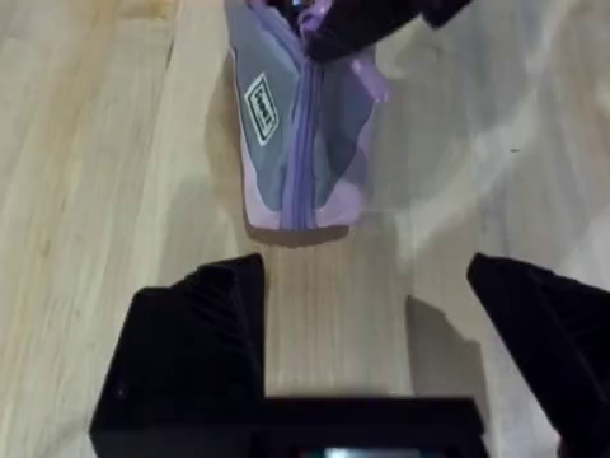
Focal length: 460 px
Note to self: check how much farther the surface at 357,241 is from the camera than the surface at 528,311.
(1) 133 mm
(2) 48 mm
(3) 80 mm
1
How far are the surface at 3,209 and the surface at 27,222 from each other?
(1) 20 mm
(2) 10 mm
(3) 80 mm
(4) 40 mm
1
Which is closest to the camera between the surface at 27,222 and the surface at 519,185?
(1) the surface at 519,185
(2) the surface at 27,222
2
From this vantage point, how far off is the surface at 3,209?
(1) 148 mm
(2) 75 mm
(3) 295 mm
3
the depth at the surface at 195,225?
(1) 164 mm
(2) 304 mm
2
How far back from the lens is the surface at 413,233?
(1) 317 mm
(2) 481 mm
1
